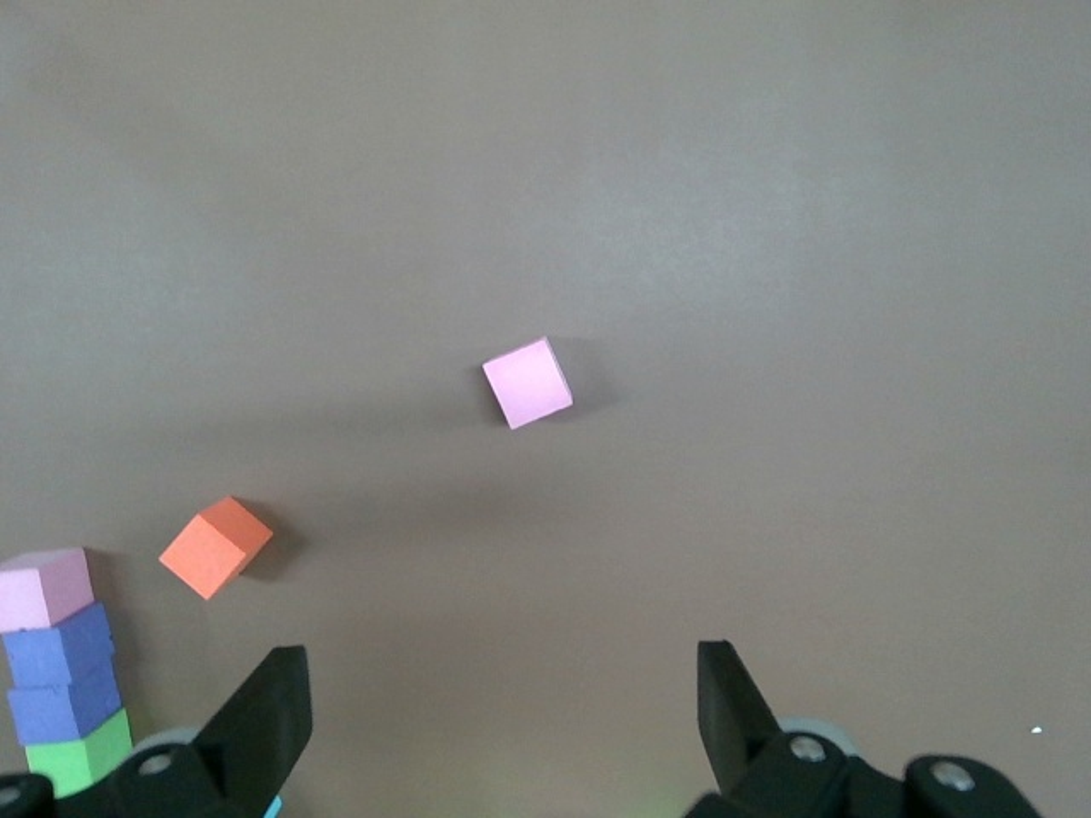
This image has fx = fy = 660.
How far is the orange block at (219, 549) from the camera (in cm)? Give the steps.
Physical size ≈ 6.6 cm
Edge pixels: (189, 521), (241, 570)
Size in the image = √((241 − 189)² + (570 − 521)²) = 71 px
Distance = focal length × physical size ÷ size in the image = 660 × 6.6 ÷ 71 = 61.4 cm
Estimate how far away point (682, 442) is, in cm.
64.3
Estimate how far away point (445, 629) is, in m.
0.684
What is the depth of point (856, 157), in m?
0.596
